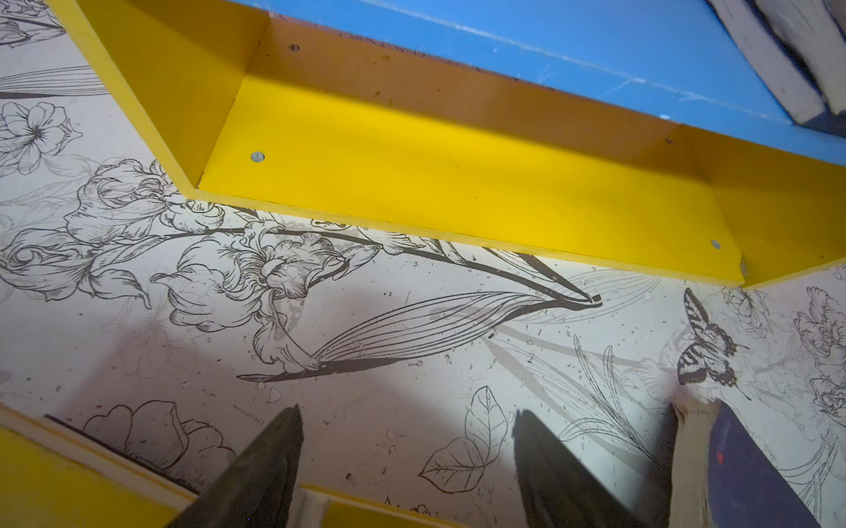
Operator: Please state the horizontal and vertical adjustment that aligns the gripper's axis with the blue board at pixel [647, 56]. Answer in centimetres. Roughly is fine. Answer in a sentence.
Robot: In the end effector's frame, pointing the fingers straight at the blue board at pixel [647, 56] calls for a shift of 11 centimetres to the right and 10 centimetres up.
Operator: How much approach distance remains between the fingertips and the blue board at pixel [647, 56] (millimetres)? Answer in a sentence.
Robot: The fingertips would draw level with the blue board at pixel [647, 56] after a forward move of 93 millimetres.
